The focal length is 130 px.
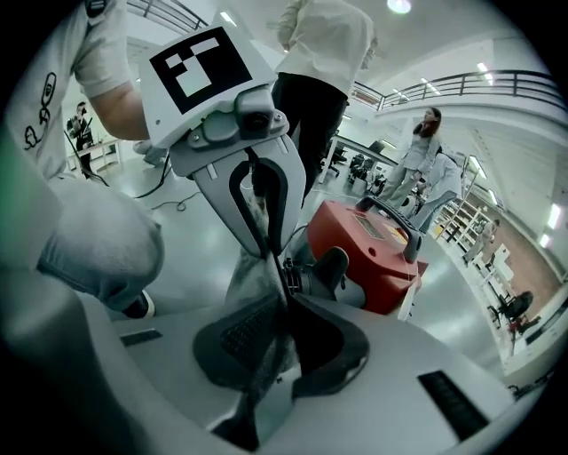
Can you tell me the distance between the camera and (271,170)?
117 millimetres

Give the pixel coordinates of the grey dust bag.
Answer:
[258,275]

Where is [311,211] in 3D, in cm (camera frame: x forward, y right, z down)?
(119.8, 24.1, -13.9)

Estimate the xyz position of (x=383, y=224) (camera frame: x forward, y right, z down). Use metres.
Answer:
(0.237, 0.200, -0.006)

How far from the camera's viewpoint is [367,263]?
0.429 ft

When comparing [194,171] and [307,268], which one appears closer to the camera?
[194,171]

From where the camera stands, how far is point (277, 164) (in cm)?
11.3

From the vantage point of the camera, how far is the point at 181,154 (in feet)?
0.272

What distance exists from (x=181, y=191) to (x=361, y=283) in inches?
47.80

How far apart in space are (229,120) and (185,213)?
0.854 m

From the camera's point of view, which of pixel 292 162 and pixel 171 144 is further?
pixel 292 162

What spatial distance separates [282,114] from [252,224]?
0.328ft

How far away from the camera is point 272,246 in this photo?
13.2 cm

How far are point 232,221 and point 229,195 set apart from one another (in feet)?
0.076

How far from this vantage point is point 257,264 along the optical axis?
0.453 feet

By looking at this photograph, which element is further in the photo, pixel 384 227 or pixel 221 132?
pixel 384 227

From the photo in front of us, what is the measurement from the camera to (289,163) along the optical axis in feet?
0.382

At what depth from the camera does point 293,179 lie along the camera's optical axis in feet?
0.397
